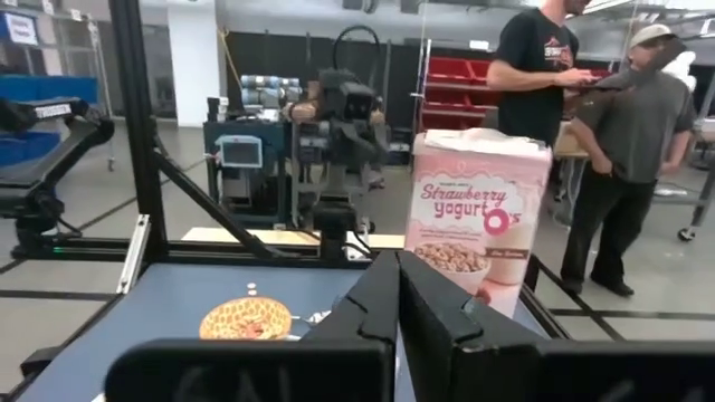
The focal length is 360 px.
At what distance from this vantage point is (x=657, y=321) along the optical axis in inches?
78.80

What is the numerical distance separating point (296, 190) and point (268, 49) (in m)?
2.065

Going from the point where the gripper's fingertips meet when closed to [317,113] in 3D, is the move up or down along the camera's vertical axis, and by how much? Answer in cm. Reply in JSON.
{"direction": "up", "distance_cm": 14.7}

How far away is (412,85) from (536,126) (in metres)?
2.728

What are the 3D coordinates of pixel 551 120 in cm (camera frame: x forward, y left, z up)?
(160.8, -85.8, 37.2)

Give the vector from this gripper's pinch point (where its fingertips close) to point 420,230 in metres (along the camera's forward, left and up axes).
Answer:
(0.482, -0.089, -0.026)

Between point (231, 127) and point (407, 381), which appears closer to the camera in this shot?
point (407, 381)

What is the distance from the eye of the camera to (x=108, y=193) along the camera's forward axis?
3.433 metres

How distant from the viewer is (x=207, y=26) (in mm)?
4599

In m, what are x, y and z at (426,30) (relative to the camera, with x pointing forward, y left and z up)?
(4.615, -0.856, 2.211)

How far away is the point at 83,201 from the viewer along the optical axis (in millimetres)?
3223

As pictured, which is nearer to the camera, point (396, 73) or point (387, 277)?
point (387, 277)

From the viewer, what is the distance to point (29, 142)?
11.070 feet

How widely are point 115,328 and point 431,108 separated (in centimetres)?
381.9

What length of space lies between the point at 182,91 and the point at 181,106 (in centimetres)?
20.8

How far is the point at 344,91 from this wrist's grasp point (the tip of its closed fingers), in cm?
45.8

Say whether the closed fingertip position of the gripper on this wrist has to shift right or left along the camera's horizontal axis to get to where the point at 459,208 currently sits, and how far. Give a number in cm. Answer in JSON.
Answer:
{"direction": "right", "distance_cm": 14.5}

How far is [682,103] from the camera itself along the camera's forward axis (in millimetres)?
1879

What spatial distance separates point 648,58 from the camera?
1.795 m

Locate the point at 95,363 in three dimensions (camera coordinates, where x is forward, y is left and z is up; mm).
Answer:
(470, 347, -211)

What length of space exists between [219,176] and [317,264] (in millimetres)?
2320

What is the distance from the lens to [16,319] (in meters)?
1.634

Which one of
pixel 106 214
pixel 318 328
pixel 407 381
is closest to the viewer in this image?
pixel 318 328

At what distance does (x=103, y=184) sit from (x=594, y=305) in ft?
14.294

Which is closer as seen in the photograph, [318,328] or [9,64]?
[318,328]

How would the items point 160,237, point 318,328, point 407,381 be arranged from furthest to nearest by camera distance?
point 160,237
point 407,381
point 318,328

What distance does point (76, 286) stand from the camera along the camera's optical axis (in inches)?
75.49
